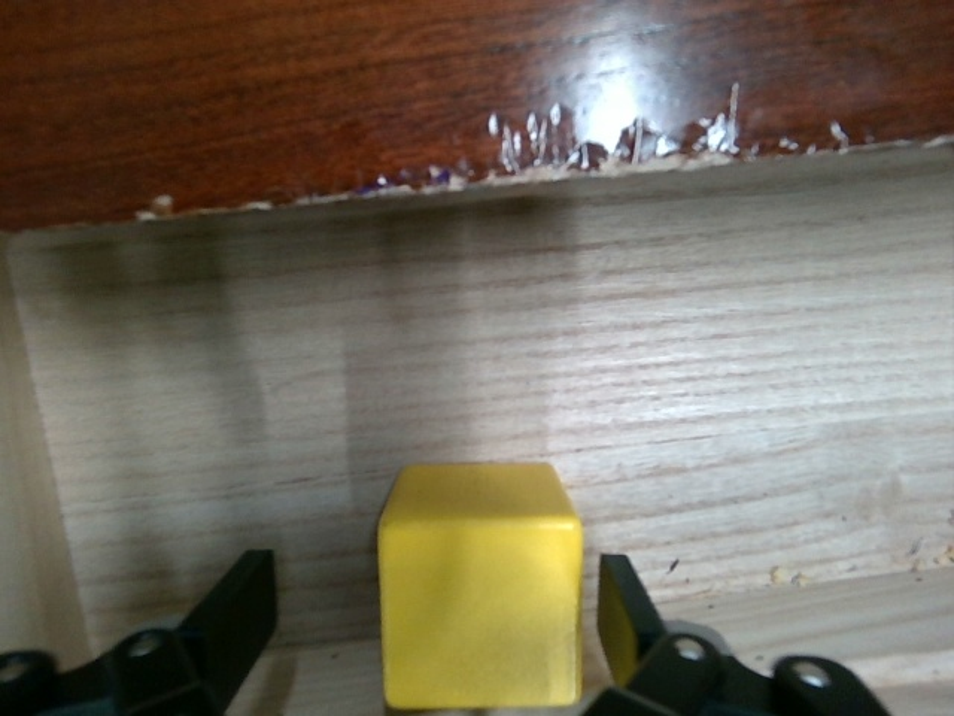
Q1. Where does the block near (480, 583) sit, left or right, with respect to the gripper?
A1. right

